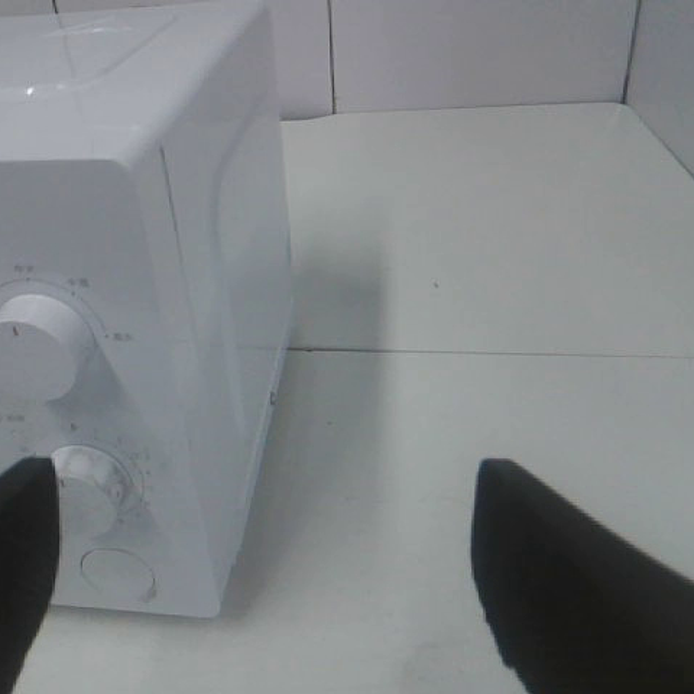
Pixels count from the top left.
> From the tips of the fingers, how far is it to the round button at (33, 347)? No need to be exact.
about 16 cm
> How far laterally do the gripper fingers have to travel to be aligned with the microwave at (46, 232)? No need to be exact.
7 cm left
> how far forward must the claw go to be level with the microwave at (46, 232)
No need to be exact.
about 14 cm
